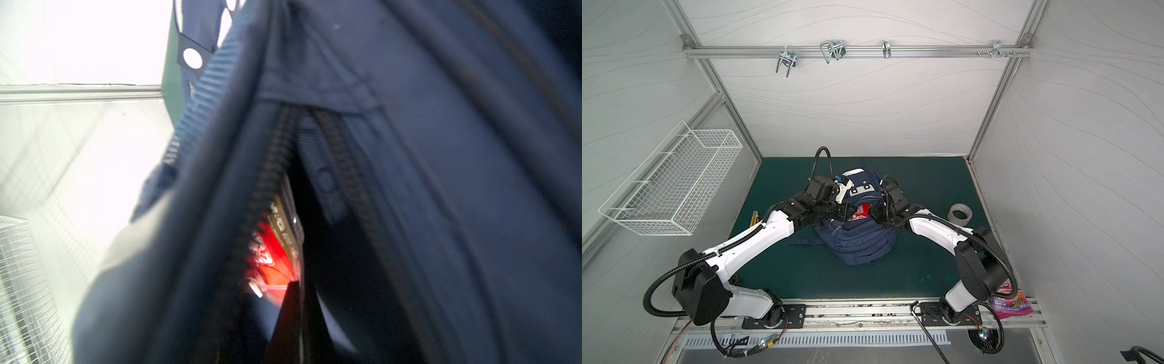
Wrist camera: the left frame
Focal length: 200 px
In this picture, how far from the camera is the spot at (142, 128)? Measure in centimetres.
The spot at (142, 128) sits about 60.5 centimetres away.
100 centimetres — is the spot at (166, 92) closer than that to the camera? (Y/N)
Y.
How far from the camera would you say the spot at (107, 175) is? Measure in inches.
It's roughly 21.2 inches from the lens.
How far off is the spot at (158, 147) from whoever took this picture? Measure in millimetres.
The camera is 619 millimetres from the spot at (158, 147).
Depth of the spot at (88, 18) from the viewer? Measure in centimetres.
About 39.6 centimetres.
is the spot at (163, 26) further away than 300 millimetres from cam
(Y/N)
Y.
